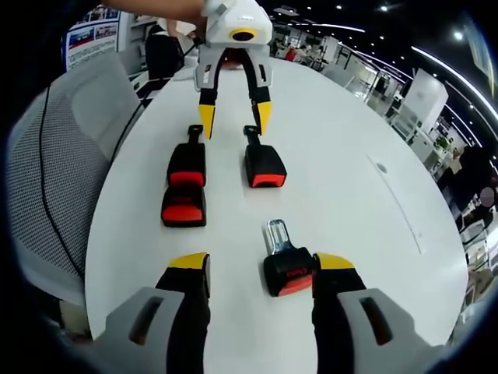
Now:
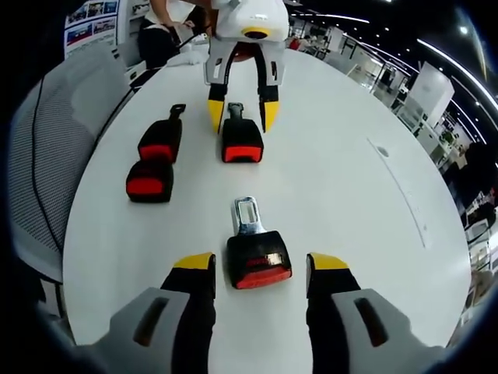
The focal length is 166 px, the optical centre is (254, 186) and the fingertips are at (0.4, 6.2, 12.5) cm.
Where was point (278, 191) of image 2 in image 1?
[300, 212]
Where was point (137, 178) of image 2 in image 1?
[173, 206]
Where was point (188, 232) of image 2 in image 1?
[227, 254]
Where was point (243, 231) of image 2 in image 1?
[277, 249]
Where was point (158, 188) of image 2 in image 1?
[197, 215]
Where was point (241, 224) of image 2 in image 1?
[275, 243]
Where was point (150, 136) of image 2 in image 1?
[177, 162]
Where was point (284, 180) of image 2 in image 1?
[303, 202]
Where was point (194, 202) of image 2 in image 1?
[229, 226]
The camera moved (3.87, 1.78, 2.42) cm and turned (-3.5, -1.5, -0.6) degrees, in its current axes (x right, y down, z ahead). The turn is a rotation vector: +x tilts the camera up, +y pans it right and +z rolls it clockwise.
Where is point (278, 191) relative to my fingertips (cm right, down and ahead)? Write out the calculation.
In image 1: (300, 212)
Lens distortion: small
Corrected for the turn = (300, 212) rotated by (3.5, 1.5, 0.6) degrees = (304, 202)
Shift in x = 304 - 278 = 26 px
Pixels from centre = 304 - 254 = 50 px
Depth = (focal length * move right - pixels from centre * move ahead) / shift = (166 * 3.87 - 50 * 2.42) / 26 = (642.42 - 121) / 26 = 521.42 / 26 = 20.1 cm
Right of the camera = (x - centre x) * depth / focal length = (278 - 254) * 20.1 / 166 = 2.9 cm
Down from the camera = (y - centre y) * depth / focal length = (191 - 186) * 20.1 / 166 = 0.6 cm
From the fingertips = (right, down, depth) - fingertips = (2.9, 0.6, 20.1) - (0.4, 6.2, 12.5) = (2.5, -5.6, 7.6) cm
Between the fingers? no
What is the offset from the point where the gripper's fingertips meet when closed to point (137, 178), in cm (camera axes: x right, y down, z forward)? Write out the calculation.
In image 1: (173, 206)
Lens distortion: too large to triangulate
Depth by eye ≈ 13.5 cm
Right of the camera ≈ -11.6 cm
Down from the camera ≈ -0.8 cm
From the fingertips = (right, down, depth) - fingertips = (-11.6, -0.8, 13.5) - (0.4, 6.2, 12.5) = (-12.0, -7.0, 1.0) cm
Between the fingers? no
